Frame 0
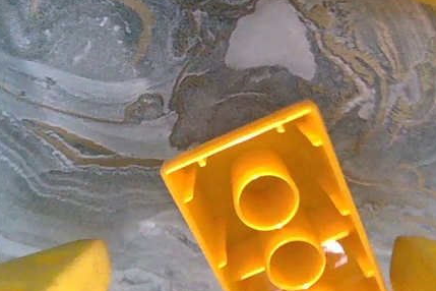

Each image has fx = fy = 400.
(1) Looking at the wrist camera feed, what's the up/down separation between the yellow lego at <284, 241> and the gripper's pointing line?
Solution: Up by 1 cm
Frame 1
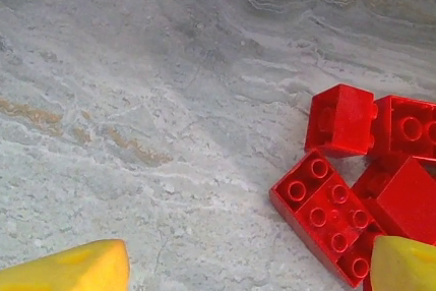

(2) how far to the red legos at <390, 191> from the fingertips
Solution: 12 cm
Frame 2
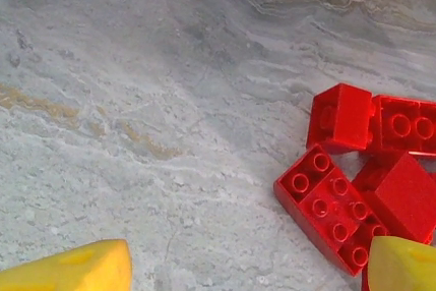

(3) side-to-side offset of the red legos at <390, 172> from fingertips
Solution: Right by 7 cm
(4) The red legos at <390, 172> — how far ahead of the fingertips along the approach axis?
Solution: 10 cm
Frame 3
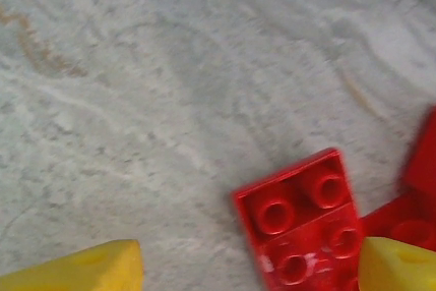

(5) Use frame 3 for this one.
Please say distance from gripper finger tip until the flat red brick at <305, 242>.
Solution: 2 cm
